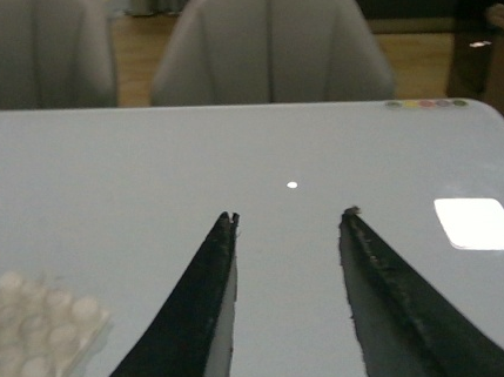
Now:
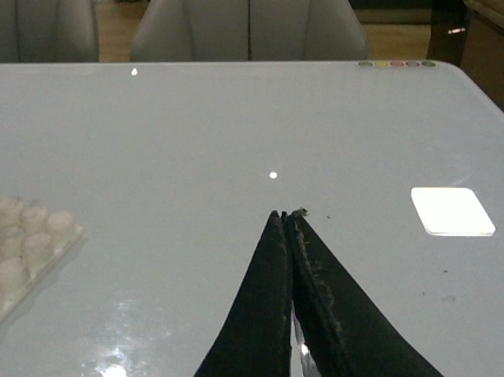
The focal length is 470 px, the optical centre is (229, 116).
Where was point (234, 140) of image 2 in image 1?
[260, 198]
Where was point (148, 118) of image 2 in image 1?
[171, 172]
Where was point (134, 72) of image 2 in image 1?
[155, 118]
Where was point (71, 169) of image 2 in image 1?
[94, 236]
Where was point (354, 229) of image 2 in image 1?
hidden
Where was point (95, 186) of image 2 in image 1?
[120, 257]
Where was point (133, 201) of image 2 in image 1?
[159, 276]
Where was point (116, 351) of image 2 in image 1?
out of view
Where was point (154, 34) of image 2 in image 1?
[174, 75]
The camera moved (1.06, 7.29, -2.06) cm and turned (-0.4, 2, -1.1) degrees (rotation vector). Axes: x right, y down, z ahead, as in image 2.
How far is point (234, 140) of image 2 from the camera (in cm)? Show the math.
Same point in image 1: (260, 198)
Lens distortion: small
With the camera's turn undone = (260, 198) rotated by (0.4, -2, 1.1) degrees = (242, 195)
Parallax in y = 195 − 140 = 55 px
Pixels from centre = 195 − 116 = 79 px
Depth = (focal length × move down − pixels from centre × move ahead) / parallax = (470 × 7.29 − 79 × (-2.06)) / 55 = (3426.3 − (-162.74)) / 55 = 3589.04 / 55 = 65.3 cm
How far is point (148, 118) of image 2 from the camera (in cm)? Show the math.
Same point in image 1: (171, 172)
Lens distortion: small
With the camera's turn undone = (171, 172) rotated by (0.4, -2, 1.1) degrees = (153, 168)
Parallax in y = 168 − 118 = 50 px
Pixels from centre = 168 − 116 = 52 px
Depth = (focal length × move down − pixels from centre × move ahead) / parallax = (470 × 7.29 − 52 × (-2.06)) / 50 = (3426.3 − (-107.12)) / 50 = 3533.42 / 50 = 70.7 cm
